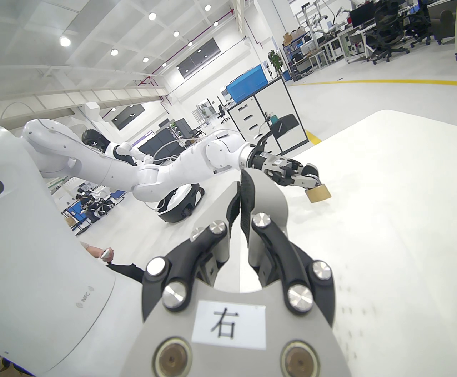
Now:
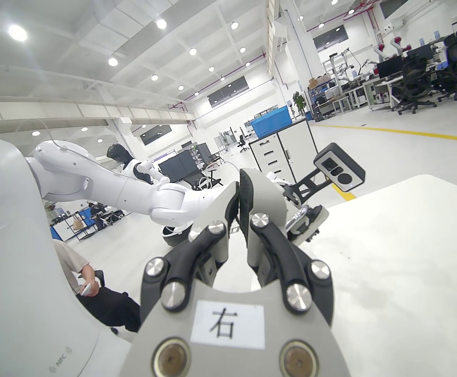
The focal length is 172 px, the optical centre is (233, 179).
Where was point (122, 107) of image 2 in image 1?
[86, 91]
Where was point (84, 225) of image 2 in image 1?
[76, 221]
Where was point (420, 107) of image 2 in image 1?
[393, 54]
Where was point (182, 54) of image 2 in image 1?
[141, 20]
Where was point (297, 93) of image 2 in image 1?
[272, 51]
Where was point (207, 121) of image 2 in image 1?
[181, 94]
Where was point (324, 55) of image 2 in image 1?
[296, 6]
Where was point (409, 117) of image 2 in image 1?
[384, 65]
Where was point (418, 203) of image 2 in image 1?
[377, 134]
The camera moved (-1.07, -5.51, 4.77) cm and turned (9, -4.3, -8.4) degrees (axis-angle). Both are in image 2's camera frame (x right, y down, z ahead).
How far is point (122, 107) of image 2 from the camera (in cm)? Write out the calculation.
Match in image 1: (86, 91)
Lens distortion: too large to triangulate
Depth by eye ~ 576.5 cm
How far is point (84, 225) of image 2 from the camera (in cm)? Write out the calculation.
Match in image 1: (76, 221)
Lens distortion: too large to triangulate
Depth by eye ~ 517.7 cm
